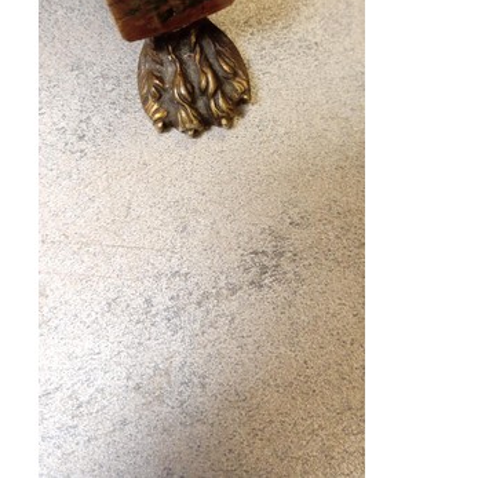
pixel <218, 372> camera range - 68.0 cm.
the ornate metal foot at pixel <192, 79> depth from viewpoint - 71.5 cm.
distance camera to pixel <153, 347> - 68.4 cm.
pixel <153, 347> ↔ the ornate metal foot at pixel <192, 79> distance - 14.4 cm.
